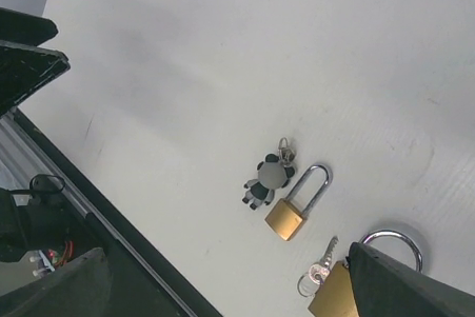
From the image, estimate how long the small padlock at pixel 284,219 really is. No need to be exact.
0.07 meters or so.
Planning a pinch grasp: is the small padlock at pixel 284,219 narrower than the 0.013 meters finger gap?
No
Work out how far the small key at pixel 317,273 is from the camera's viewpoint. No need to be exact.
0.35 meters.
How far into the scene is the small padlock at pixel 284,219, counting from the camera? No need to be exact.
Roughly 0.36 meters from the viewpoint.
